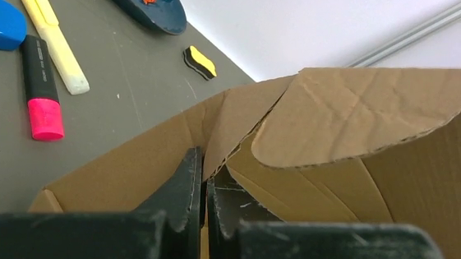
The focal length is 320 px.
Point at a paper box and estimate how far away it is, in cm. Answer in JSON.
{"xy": [328, 144], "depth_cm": 9.5}
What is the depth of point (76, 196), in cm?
18.3
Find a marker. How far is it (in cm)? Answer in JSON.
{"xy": [39, 86], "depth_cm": 27.5}
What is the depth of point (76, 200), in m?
0.18
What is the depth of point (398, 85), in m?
0.10
